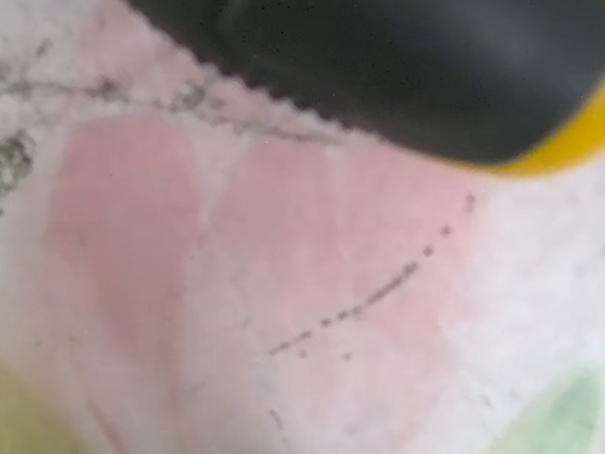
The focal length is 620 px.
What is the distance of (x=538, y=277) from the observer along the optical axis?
0.09 metres

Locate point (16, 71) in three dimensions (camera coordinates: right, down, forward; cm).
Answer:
(-3.3, -1.7, 6.7)

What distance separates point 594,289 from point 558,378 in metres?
0.01

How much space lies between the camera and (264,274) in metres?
0.08

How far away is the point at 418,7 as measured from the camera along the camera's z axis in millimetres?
52

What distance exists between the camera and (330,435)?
0.305 feet

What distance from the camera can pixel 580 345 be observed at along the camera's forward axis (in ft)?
0.32

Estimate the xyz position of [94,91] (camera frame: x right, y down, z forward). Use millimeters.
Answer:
(-25, -15, 70)

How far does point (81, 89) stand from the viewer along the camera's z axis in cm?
6.9

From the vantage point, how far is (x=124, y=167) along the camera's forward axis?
74 millimetres

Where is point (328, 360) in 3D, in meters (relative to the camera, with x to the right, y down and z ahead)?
(0.003, 0.017, 0.089)

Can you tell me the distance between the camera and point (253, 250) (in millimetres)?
81

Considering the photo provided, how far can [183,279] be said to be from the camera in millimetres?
80
